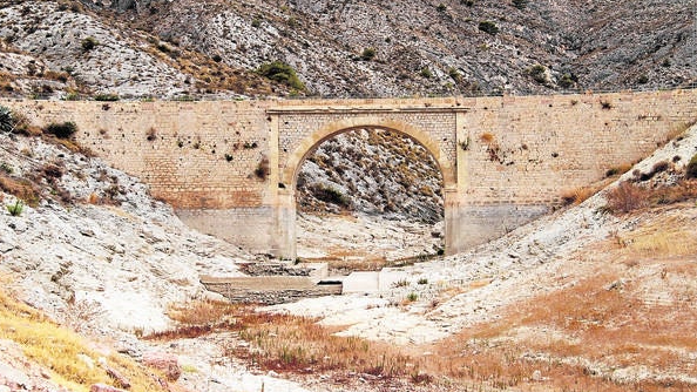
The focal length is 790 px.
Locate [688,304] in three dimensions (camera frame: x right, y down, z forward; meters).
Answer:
(6.57, 2.10, 15.36)

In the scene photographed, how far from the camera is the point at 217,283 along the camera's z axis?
2705 cm

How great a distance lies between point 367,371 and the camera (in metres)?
14.8

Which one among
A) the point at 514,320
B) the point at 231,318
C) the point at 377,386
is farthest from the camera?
the point at 231,318

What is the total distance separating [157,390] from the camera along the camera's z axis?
10175 mm

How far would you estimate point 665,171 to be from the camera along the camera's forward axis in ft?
89.0

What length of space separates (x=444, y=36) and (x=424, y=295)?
58.5 metres

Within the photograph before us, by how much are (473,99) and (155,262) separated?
14.8 m

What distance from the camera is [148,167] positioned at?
34.2 metres

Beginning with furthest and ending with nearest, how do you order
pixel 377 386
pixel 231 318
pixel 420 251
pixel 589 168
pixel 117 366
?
pixel 420 251 > pixel 589 168 > pixel 231 318 > pixel 377 386 > pixel 117 366

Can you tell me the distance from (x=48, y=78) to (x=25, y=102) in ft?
49.5

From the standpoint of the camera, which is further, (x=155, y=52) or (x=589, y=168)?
(x=155, y=52)

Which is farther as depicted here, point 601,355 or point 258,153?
point 258,153

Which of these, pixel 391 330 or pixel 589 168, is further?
pixel 589 168

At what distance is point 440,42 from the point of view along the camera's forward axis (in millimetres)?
76403

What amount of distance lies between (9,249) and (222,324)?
557cm

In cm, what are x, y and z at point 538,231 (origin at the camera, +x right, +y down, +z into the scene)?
(707, 134, 2963)

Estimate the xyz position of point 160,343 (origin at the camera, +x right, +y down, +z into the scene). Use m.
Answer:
(-4.20, 3.28, 17.61)

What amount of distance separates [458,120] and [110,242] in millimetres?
15030

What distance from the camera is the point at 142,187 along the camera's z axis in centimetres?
3374

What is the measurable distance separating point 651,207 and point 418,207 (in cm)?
3157

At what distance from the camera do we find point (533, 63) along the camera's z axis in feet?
250

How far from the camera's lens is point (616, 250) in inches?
808
